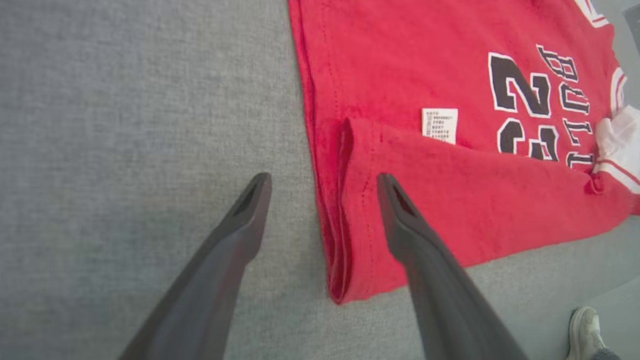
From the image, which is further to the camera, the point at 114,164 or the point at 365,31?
the point at 365,31

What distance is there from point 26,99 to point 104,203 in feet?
0.156

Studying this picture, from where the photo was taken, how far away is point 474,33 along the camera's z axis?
18.4 centimetres

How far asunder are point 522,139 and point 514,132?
1.3cm

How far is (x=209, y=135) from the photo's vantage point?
0.374 feet

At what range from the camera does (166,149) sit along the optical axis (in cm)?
10.7

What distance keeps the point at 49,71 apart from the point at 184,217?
0.075 metres

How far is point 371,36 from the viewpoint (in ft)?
0.488

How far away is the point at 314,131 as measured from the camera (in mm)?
133

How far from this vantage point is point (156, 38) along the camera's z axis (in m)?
0.106

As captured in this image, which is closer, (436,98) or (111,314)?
(111,314)

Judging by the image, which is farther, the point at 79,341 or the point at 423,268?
the point at 79,341

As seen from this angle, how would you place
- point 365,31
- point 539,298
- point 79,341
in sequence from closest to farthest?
point 79,341 < point 365,31 < point 539,298

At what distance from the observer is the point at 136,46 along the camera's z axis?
0.103 m

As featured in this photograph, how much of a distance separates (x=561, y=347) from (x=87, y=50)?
1.364ft

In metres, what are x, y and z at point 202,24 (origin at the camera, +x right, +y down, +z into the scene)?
(-0.053, -0.071, 0.114)

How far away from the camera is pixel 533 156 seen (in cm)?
21.2

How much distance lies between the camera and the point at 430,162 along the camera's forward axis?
0.523 feet

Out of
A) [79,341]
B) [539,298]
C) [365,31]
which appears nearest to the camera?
[79,341]

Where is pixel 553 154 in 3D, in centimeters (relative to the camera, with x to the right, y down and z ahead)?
(20.4, -2.2, 22.5)

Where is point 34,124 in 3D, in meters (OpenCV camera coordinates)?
(-0.105, -0.020, 0.090)

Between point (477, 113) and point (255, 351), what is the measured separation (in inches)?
7.82
